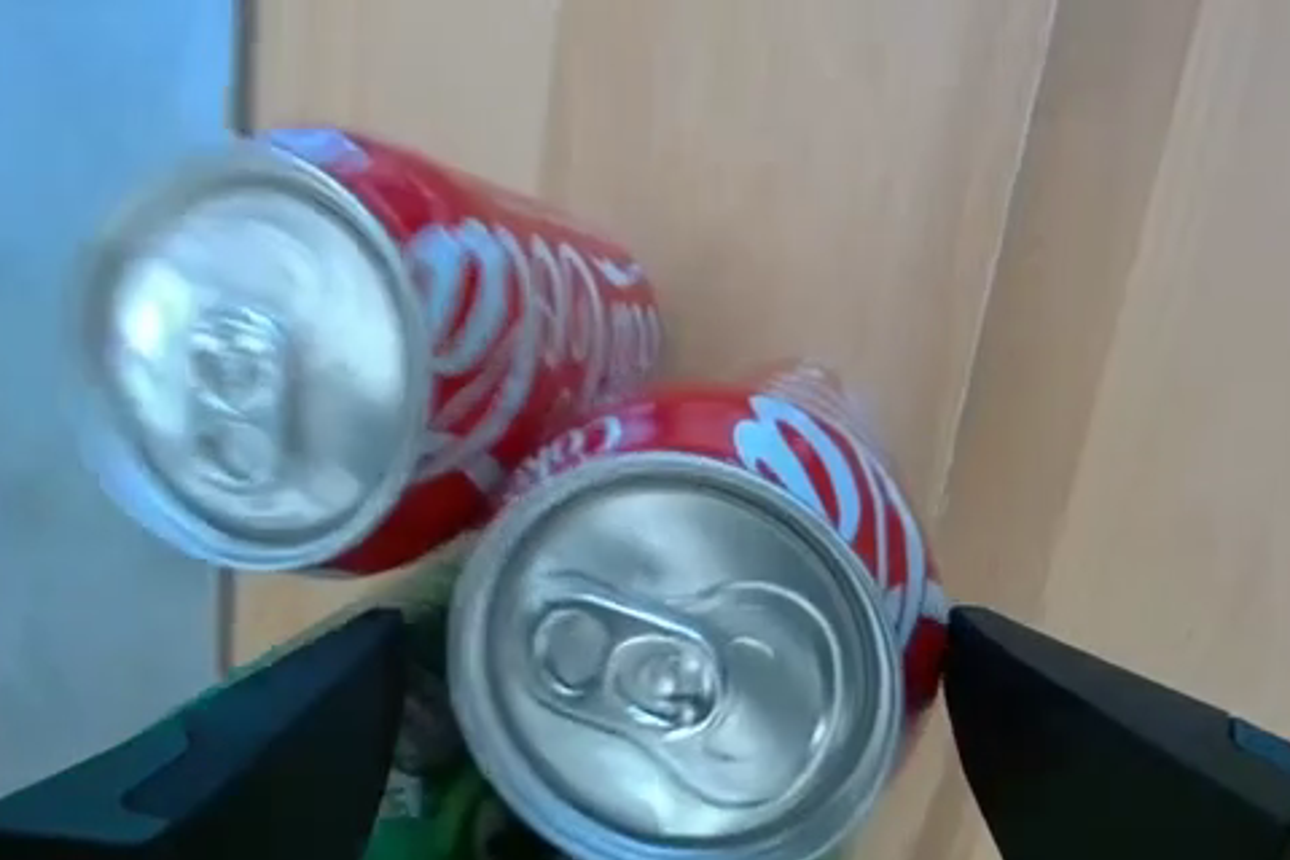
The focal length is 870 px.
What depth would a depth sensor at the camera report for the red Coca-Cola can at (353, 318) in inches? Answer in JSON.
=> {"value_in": 4.3}
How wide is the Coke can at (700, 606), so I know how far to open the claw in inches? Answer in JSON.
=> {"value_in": 2.5}
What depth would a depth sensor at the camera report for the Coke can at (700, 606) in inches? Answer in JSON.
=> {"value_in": 4.0}
